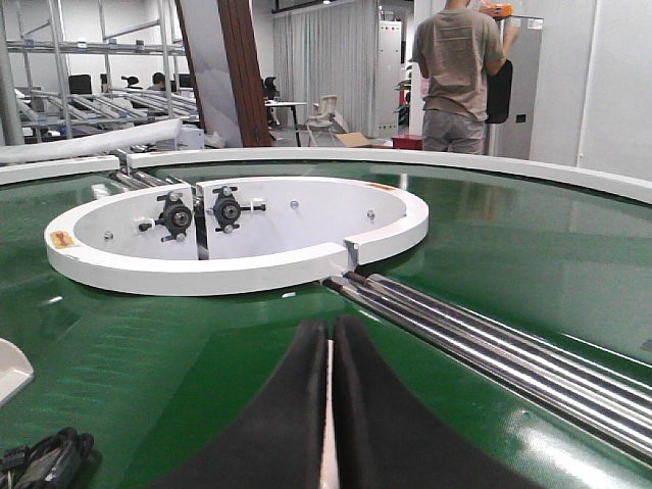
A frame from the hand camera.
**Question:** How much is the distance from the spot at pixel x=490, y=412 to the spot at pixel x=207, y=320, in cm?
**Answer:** 31.3

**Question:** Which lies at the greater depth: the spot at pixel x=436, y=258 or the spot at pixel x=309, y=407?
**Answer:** spot at pixel x=436, y=258

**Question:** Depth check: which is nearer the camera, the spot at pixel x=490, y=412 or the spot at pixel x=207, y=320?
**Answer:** spot at pixel x=490, y=412

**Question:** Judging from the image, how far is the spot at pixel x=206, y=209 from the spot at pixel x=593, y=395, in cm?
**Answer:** 87.1

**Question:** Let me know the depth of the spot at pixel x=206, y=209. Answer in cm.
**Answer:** 112.4

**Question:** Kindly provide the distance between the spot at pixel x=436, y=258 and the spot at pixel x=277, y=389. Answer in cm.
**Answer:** 70.4

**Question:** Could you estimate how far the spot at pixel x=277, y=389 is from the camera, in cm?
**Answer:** 8.7

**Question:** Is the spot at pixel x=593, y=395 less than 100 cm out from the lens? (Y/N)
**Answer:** Y

